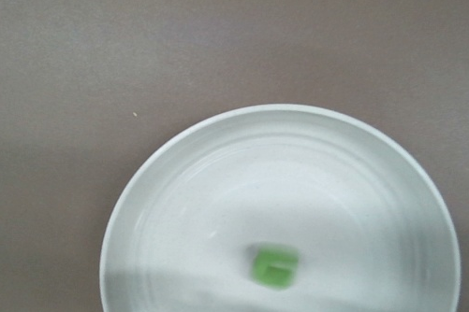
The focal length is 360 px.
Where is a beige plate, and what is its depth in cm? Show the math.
Pixel: (172, 176)
Endpoints: (103, 307), (449, 215)
Apparent size = √((449 − 103)² + (307 − 215)²) = 358 px
Actual size ≈ 19.5 cm
Depth = focal length × actual size ÷ apparent size = 360 × 19.5 ÷ 358 = 19.6 cm
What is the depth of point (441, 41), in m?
0.199
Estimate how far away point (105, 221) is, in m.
0.224
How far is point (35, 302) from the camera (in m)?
0.236
